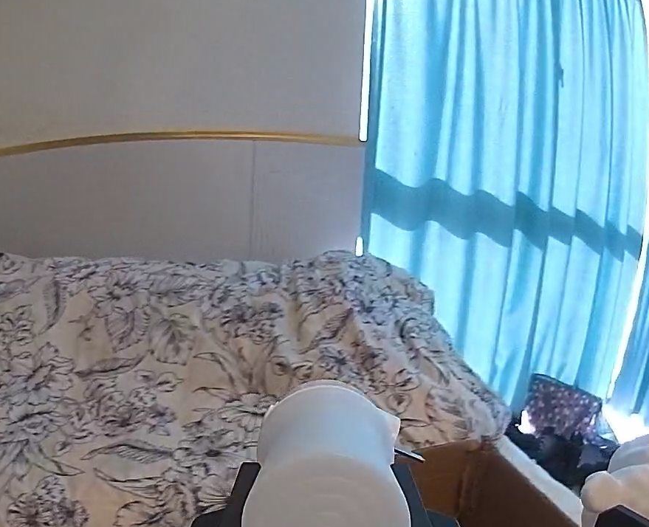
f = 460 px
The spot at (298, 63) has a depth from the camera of 126.7 cm.
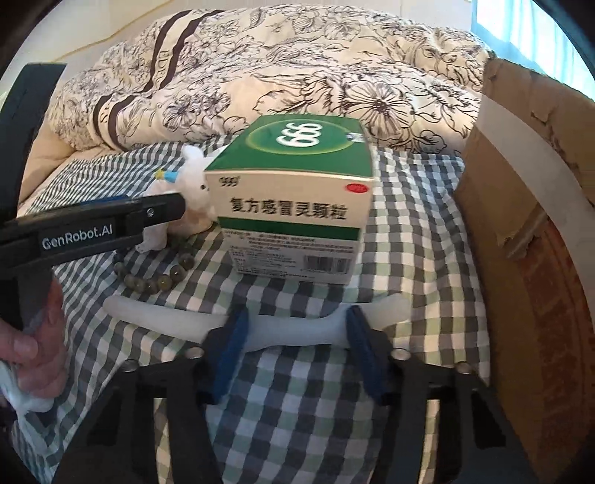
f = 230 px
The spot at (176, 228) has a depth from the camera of 16.1 cm.
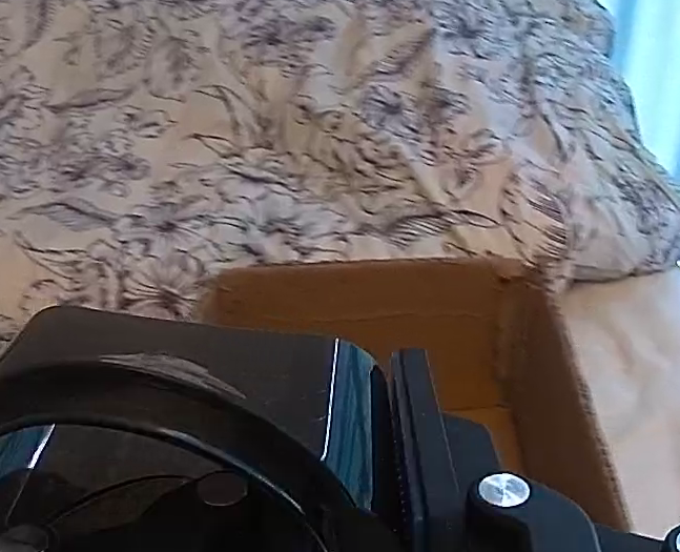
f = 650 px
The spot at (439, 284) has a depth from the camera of 42.9 cm.
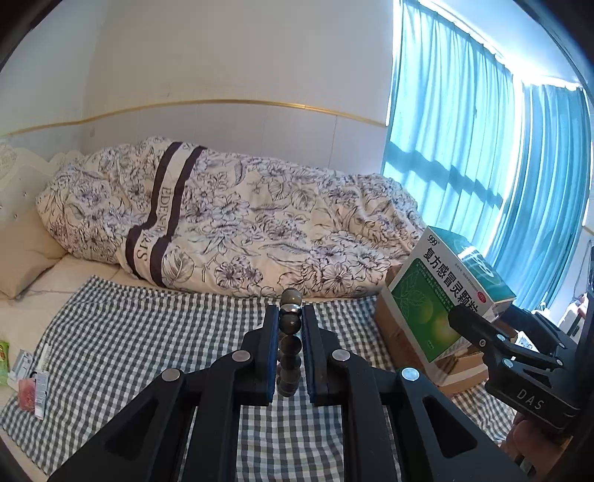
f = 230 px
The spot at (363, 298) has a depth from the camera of 57.2 cm.
